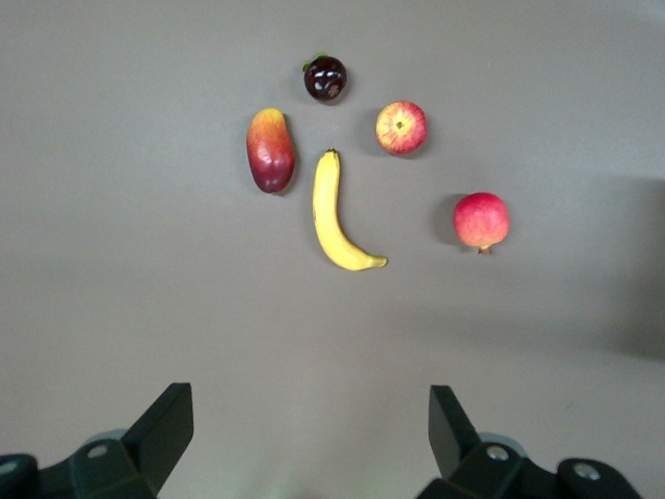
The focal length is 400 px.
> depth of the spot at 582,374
Around 627mm
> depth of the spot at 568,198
Around 593mm
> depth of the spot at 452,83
Around 586mm
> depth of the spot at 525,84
Around 577mm
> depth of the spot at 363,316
Around 647mm
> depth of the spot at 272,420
Around 687mm
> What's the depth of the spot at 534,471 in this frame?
Around 105mm
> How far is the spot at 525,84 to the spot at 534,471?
Around 602mm
